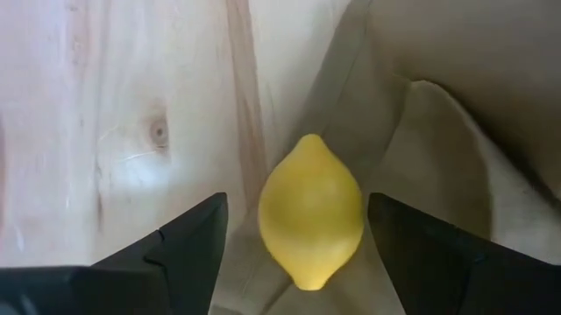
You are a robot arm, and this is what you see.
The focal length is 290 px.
Input: Tell me the distance between the camera and the spot at (124,31). (Unit: meters)
Output: 0.130 metres
Input: Quick check: how far is the brown paper bag at (438,131) from the yellow lemon at (311,210) in meters?
Output: 0.061 metres
Input: Tell me which of the spot at (469,211) and the spot at (364,185) is more distant from the lens.
Output: The spot at (364,185)
Input: How far into the scene is the spot at (415,239), counting from the camera in meters?
Output: 0.077 metres
